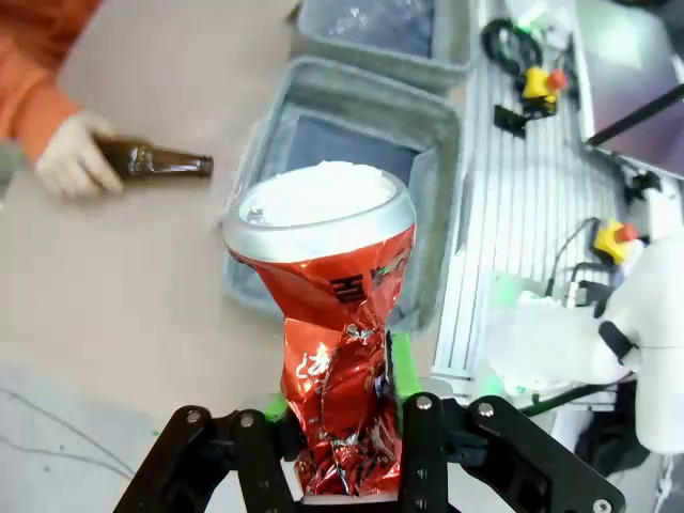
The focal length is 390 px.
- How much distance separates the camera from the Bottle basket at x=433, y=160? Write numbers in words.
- Forty-nine centimetres
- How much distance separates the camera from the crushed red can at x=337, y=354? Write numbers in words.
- Eleven centimetres
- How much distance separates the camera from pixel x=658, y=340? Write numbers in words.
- Thirty-one centimetres
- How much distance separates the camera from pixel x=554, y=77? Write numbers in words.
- Sixty-five centimetres
